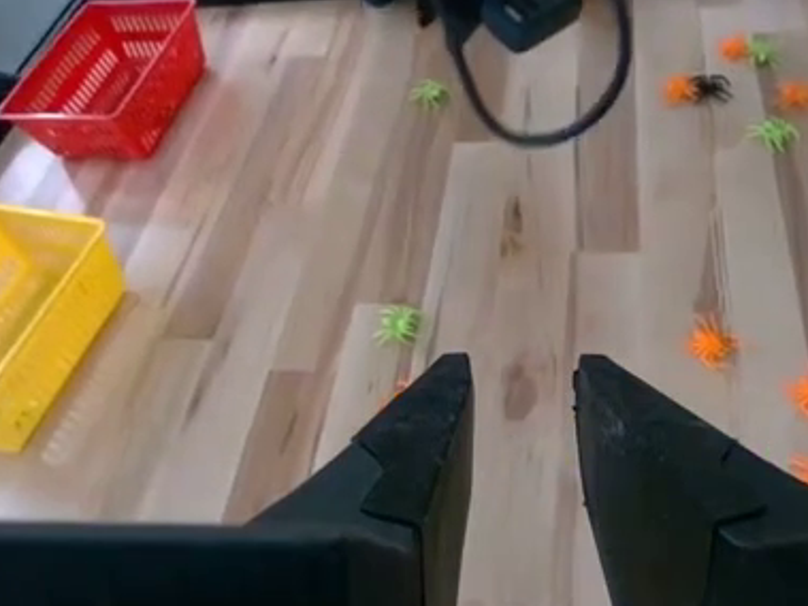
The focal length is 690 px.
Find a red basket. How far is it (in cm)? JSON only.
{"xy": [128, 103], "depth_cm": 52.4}
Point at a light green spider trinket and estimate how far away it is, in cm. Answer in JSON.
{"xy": [399, 327], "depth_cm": 42.5}
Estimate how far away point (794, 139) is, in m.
0.469
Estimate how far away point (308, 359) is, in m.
0.422
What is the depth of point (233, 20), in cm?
66.8
